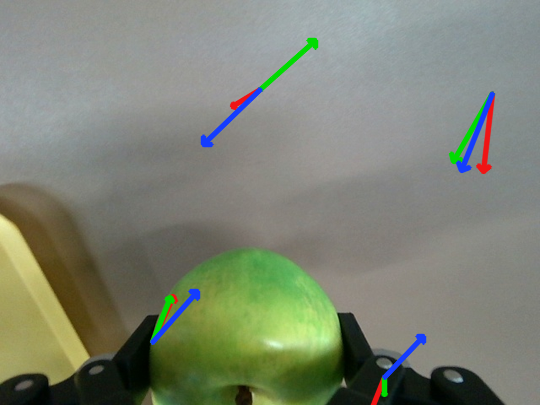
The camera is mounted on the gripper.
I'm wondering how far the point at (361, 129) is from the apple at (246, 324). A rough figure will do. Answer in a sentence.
Between the apple at (246, 324) and the point at (361, 129), the distance is 6 in.
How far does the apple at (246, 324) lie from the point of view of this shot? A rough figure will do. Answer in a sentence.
Looking through the camera, the apple at (246, 324) is about 4 in away.
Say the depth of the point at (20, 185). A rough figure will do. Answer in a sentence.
The point at (20, 185) has a depth from the camera of 9 in.
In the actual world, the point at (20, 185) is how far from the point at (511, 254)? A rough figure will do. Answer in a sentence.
Taking depth into account, the point at (20, 185) and the point at (511, 254) are 15 in apart.
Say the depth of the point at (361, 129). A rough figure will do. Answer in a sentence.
In this image, the depth of the point at (361, 129) is roughly 9 in.
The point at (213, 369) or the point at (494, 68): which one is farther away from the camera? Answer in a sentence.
Comparing the point at (494, 68) and the point at (213, 369), the more distant object is the point at (494, 68).
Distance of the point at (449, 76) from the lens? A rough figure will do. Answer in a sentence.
The depth of the point at (449, 76) is 9 in.
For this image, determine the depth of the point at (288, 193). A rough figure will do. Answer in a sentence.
Relative to the camera, the point at (288, 193) sits at a depth of 9 in.
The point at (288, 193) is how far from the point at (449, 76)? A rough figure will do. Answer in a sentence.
The actual distance between the point at (449, 76) and the point at (288, 193) is close to 5 in.
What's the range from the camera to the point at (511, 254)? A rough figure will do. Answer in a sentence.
The point at (511, 254) is at a depth of 11 in.
